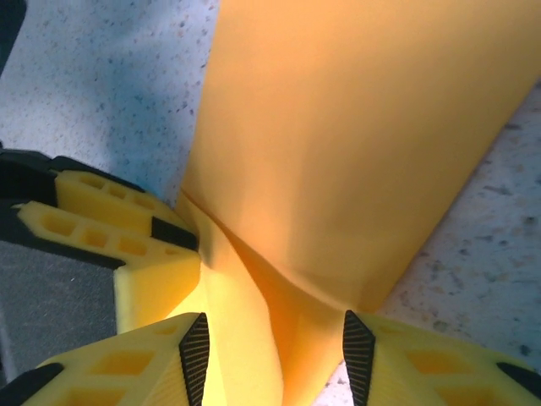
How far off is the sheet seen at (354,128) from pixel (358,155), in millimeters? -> 8 millimeters
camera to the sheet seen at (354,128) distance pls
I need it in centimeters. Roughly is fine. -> 9 centimeters
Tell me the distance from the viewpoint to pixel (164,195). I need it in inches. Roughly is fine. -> 6 inches
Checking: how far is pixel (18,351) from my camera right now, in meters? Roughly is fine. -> 0.10 meters
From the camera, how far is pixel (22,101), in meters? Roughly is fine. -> 0.27 meters
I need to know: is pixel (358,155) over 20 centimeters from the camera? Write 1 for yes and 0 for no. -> 0
